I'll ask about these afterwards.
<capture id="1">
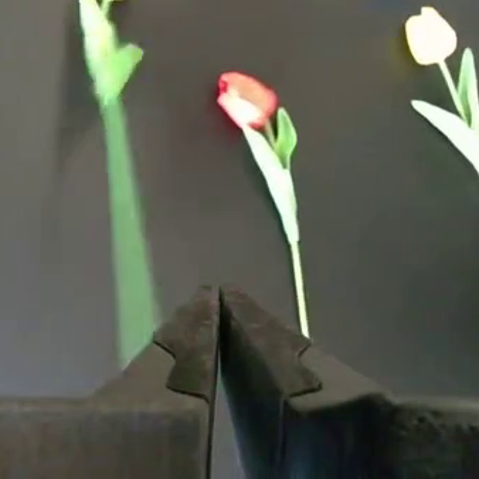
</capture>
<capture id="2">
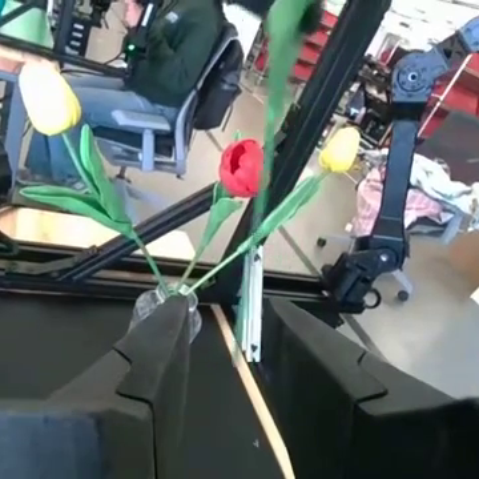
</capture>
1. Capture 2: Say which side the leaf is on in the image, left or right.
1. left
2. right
1.
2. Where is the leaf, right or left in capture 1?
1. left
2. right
2.
